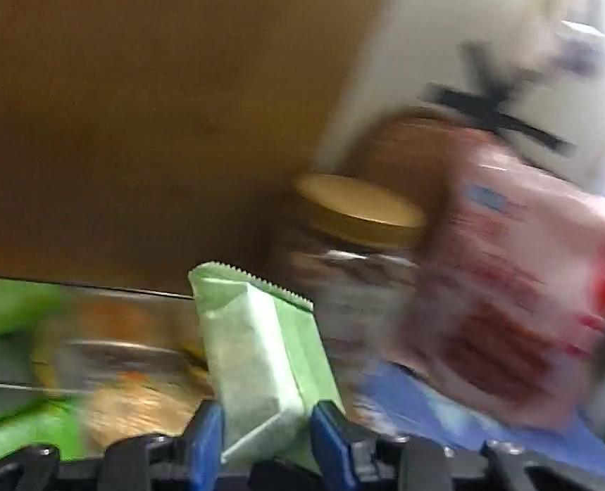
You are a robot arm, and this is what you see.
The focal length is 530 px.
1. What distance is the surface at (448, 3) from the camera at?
approximately 38.5 cm
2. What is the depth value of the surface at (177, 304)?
approximately 29.3 cm
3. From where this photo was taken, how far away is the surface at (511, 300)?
approximately 43.1 cm
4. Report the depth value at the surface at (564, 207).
approximately 41.9 cm
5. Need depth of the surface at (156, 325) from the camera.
approximately 26.8 cm
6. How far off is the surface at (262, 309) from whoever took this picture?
approximately 16.8 cm
